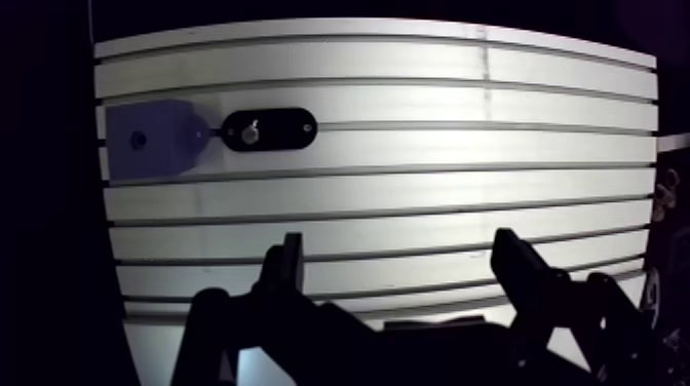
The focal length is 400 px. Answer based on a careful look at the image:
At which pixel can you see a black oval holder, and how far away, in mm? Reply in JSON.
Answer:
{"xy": [281, 129], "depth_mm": 415}

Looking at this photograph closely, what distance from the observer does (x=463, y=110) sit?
434 millimetres

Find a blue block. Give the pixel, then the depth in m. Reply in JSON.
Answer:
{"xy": [152, 140], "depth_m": 0.352}

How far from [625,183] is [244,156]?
539 mm

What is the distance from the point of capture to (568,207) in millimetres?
468

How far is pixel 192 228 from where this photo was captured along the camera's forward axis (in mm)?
441

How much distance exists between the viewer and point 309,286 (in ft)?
1.52

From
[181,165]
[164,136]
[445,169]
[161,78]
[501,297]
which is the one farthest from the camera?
[501,297]

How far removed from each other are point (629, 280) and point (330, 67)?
55.8cm

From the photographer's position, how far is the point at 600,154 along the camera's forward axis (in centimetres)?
45.6

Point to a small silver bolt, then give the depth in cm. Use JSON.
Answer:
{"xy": [248, 129], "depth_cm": 37.4}

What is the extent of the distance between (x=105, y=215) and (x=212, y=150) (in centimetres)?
16.4

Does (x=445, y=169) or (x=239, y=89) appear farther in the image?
(x=445, y=169)

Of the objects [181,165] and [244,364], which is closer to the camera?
[181,165]

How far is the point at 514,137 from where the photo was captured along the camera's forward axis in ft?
1.46

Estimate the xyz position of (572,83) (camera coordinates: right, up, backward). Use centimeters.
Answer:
(32.1, 15.0, -43.4)

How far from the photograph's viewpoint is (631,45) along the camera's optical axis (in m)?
0.44

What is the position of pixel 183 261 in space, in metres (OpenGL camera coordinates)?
(-0.178, -0.078, -0.451)

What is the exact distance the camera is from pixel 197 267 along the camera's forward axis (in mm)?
450

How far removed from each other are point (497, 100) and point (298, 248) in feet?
1.25
